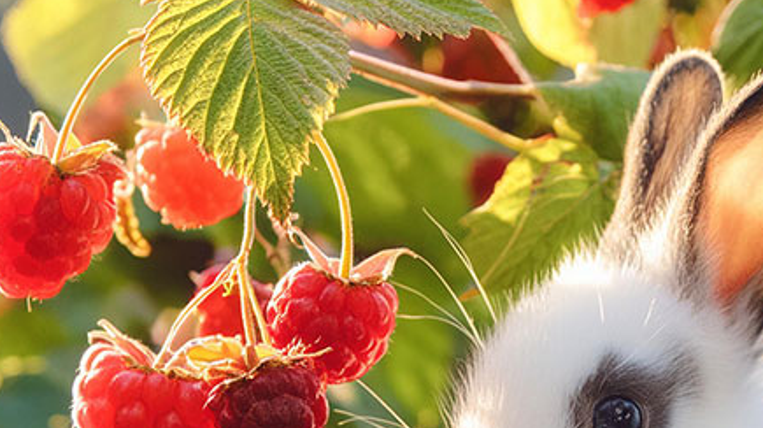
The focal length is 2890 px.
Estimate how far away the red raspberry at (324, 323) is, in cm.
47.1
